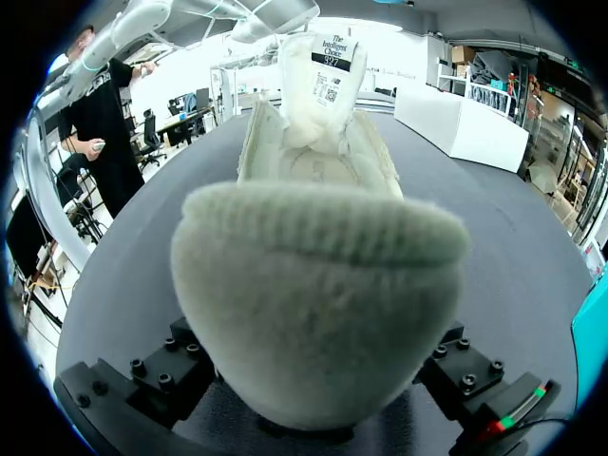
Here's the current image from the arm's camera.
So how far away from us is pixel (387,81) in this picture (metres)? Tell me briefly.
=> The z-distance from the camera to pixel (387,81) is 2.79 m.
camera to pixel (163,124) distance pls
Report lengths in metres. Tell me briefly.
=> From the lens, pixel (163,124) is about 1.28 m away.
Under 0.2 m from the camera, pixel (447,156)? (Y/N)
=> N
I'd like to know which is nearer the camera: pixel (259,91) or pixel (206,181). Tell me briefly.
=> Comparing how far pixel (259,91) and pixel (206,181) are from the camera, the nearer is pixel (206,181).
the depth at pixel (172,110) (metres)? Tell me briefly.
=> Pixel (172,110) appears at a camera distance of 2.70 m.
